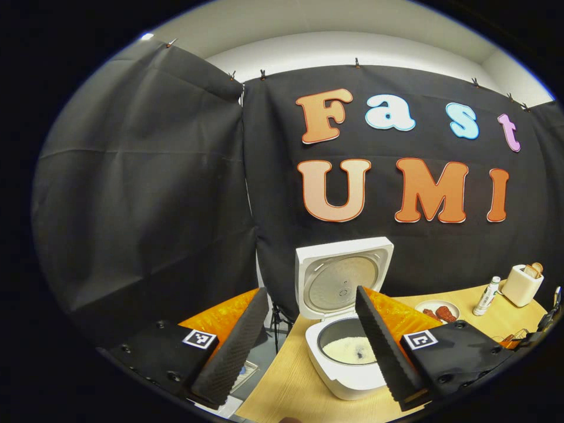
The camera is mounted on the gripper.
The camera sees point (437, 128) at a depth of 51.6 cm.
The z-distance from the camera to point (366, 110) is 63.7 cm.
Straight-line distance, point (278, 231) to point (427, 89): 111.2 cm.
